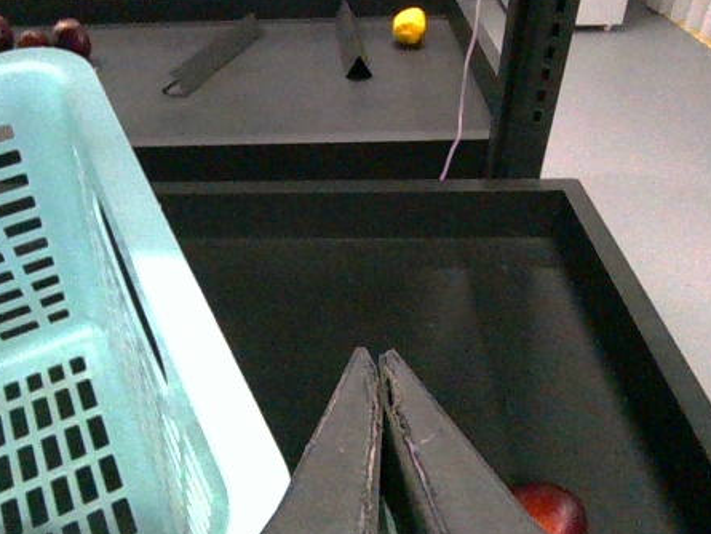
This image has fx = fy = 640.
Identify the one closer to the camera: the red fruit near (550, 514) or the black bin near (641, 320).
The red fruit

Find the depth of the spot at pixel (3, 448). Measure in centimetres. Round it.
37 centimeters

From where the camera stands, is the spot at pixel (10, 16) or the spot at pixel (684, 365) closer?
The spot at pixel (684, 365)

